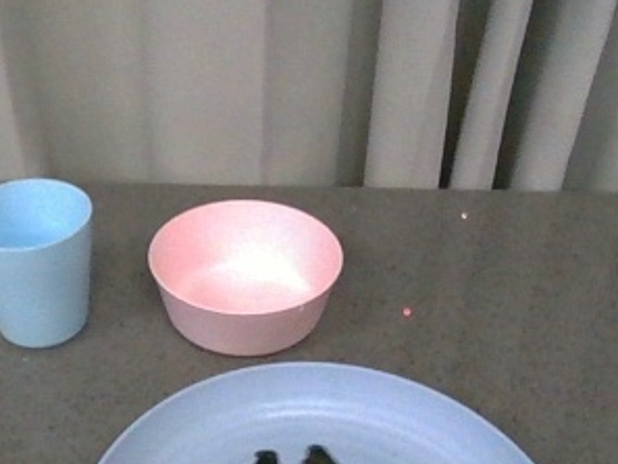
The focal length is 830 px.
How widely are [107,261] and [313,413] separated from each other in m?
0.205

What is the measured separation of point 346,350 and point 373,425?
0.075 metres

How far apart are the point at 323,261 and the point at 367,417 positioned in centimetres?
11.7

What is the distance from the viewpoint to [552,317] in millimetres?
550

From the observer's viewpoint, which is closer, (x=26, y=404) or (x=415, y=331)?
(x=26, y=404)

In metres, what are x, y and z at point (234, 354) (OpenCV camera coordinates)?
(-0.045, 0.073, 0.489)

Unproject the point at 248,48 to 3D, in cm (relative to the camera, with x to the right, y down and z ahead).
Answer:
(-4.4, -12.9, 59.5)

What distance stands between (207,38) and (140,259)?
6.45 inches

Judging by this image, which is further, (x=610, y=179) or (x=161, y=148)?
(x=610, y=179)

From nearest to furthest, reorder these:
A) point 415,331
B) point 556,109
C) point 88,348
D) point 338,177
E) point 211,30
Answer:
point 88,348
point 415,331
point 211,30
point 556,109
point 338,177

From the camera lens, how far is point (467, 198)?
26.45 inches

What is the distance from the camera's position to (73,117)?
65.6 centimetres

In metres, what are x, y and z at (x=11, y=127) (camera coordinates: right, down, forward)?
(-0.226, -0.079, 0.616)

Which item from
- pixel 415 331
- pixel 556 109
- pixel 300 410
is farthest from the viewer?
pixel 556 109

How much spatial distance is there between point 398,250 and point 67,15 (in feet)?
0.979

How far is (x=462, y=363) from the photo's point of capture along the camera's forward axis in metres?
0.505

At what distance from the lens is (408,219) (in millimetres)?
641

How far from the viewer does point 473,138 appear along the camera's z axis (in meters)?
0.658

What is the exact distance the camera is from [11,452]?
1.366 ft

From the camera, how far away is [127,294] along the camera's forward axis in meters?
0.536

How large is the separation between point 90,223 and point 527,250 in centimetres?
32.0

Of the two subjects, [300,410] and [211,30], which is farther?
[211,30]

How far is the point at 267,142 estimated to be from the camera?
648 mm
